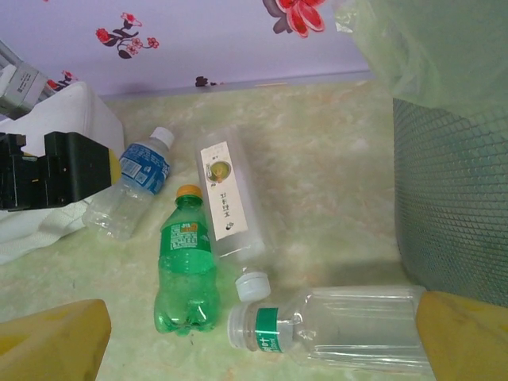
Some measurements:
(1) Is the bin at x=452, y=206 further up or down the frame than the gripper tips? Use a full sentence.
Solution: In the frame, the bin at x=452, y=206 appears further up.
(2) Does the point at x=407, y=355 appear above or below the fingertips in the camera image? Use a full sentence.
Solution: In the camera image, the point at x=407, y=355 is below the fingertips.
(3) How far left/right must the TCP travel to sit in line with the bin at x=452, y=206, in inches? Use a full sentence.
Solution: Measured sideways from the fingers, the position of the bin at x=452, y=206 is 3.4in right.
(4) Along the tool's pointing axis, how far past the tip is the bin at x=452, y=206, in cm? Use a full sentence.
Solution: Counting only the direction the gripper points, the bin at x=452, y=206 is ahead of the jaw tips by 5.4cm.
